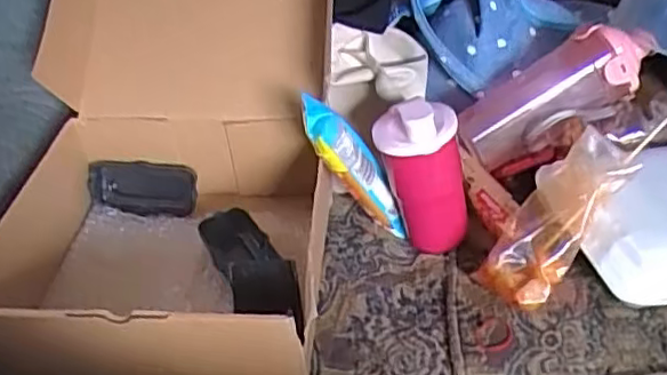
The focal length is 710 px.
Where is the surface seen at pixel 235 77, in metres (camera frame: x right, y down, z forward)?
(-0.122, -0.138, 0.885)

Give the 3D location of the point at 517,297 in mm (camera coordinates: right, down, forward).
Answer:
(157, 94, 603)

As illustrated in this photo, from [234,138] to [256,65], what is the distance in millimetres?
166

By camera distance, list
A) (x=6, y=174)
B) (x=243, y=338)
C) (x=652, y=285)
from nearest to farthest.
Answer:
1. (x=243, y=338)
2. (x=652, y=285)
3. (x=6, y=174)

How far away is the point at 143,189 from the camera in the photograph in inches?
29.07

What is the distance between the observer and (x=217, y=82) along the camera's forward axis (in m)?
0.917

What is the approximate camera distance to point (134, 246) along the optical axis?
0.684 metres

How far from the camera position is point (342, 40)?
748 millimetres

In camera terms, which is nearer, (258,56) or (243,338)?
(243,338)

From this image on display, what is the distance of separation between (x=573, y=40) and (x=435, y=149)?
23.8cm

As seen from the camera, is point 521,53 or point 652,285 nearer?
point 652,285

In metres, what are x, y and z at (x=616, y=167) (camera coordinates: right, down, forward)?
(0.242, -0.017, 0.605)

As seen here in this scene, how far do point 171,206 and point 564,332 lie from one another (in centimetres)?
40.1

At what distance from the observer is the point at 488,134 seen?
2.489 feet

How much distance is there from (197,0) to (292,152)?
0.253 meters

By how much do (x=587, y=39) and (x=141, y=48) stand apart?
0.552m

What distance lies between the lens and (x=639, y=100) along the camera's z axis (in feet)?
2.439

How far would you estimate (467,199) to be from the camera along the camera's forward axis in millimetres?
706

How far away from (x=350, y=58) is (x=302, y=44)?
0.189 ft

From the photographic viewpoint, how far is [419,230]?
0.698 metres

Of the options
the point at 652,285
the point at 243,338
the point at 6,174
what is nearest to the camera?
the point at 243,338

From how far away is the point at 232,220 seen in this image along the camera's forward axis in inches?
26.68

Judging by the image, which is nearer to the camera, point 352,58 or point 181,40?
point 352,58
